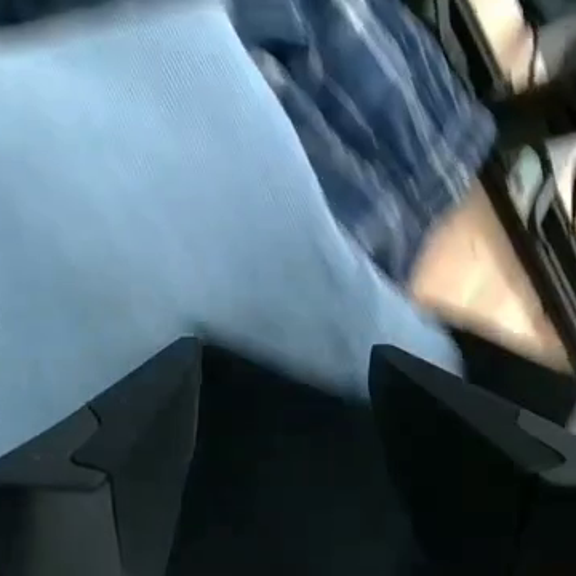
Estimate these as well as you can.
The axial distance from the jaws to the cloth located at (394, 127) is 17 cm.
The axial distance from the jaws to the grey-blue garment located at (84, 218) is 2 cm.
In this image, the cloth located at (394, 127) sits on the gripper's right.
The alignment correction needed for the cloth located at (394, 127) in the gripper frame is 7 cm to the right and 4 cm up.
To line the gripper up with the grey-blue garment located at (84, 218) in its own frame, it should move 4 cm to the left and 3 cm up.
